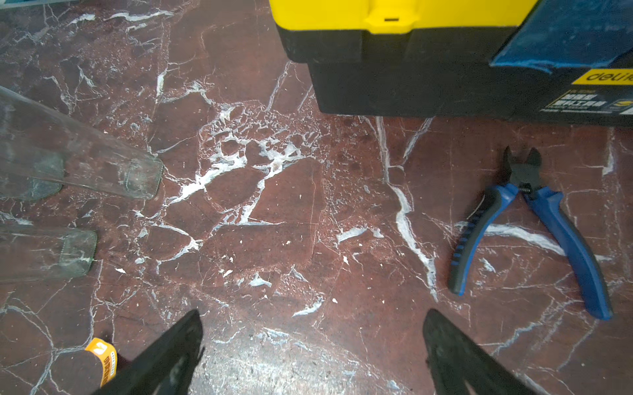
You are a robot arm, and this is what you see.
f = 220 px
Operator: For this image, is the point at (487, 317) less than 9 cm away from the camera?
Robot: Nope
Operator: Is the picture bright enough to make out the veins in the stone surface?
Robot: Yes, they're clearly visible.
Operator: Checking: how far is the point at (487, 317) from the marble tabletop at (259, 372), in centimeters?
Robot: 23.0
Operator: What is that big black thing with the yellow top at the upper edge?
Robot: It looks like a plastic toolbox.
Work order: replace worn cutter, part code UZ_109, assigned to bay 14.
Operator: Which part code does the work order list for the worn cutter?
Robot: The work order lists part code UZ_109.
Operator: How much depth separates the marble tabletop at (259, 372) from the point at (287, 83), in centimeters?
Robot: 6.2
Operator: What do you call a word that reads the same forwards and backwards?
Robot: A palindrome
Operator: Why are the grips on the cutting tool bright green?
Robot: They aren't green; they're blue and black.
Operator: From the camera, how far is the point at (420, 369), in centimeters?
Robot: 21.0
